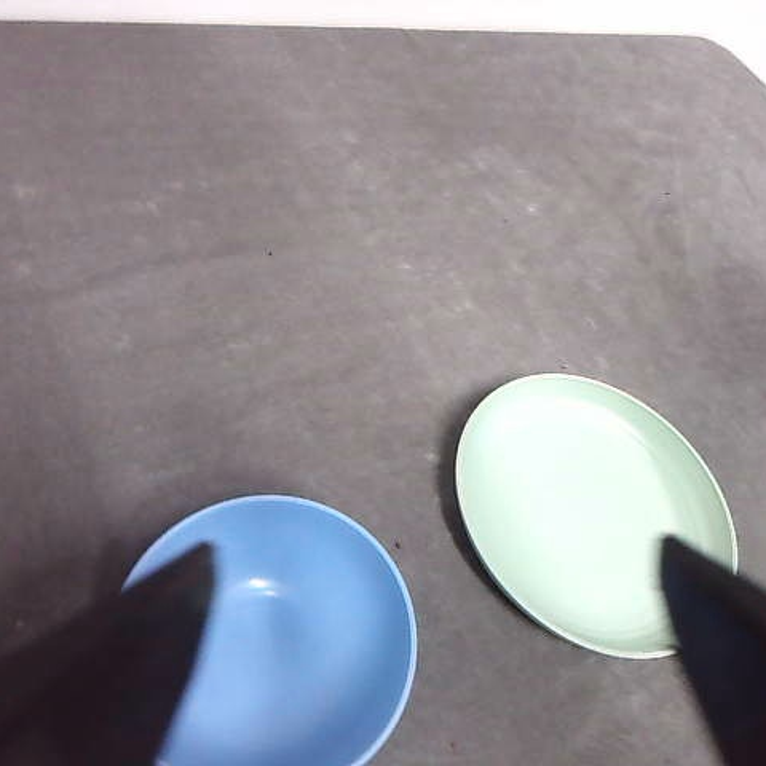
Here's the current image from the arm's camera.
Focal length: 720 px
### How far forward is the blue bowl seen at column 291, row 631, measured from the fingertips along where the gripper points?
Approx. 20.5 centimeters

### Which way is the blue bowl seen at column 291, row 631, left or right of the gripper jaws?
Left

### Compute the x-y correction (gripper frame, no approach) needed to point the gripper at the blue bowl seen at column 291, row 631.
7.8 centimeters left; 18.2 centimeters down

